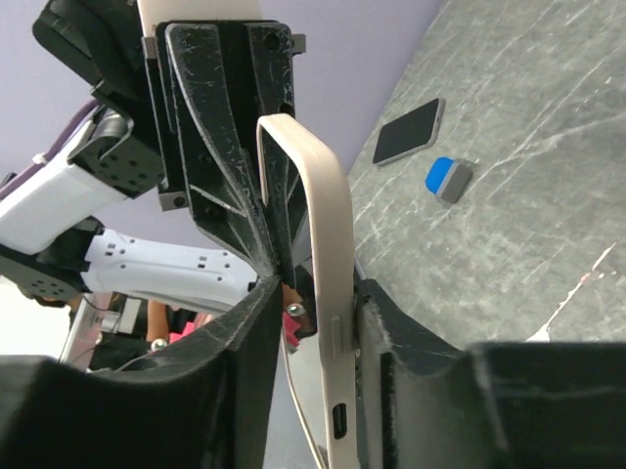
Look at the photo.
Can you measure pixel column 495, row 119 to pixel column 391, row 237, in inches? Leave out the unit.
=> 7.8
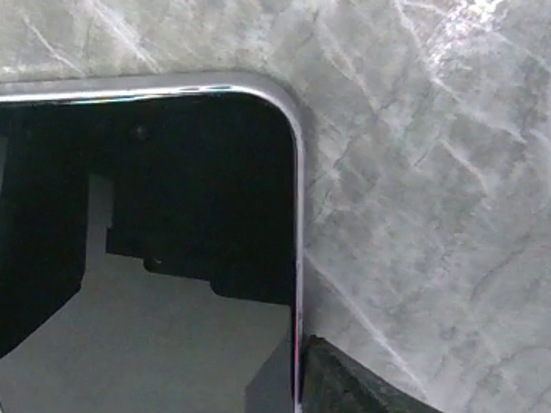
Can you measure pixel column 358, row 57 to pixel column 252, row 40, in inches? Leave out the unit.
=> 0.7
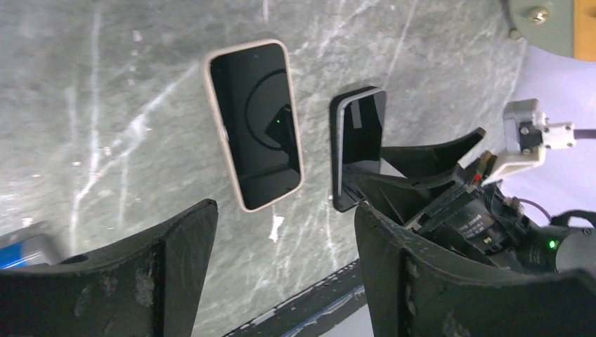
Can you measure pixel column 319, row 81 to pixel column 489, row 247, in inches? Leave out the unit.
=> 9.1
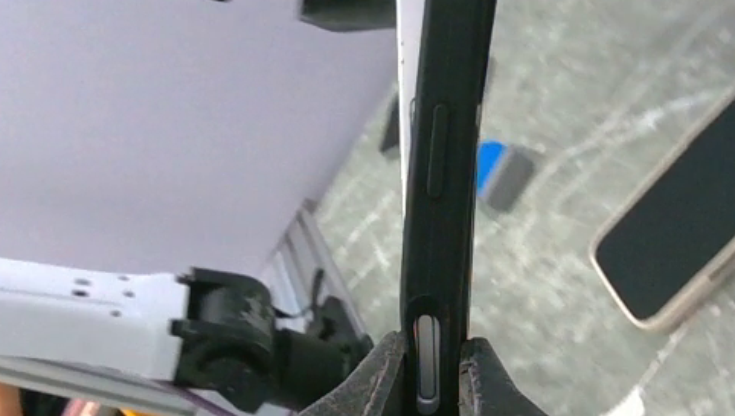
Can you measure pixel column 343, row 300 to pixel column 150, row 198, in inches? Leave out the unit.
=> 10.6
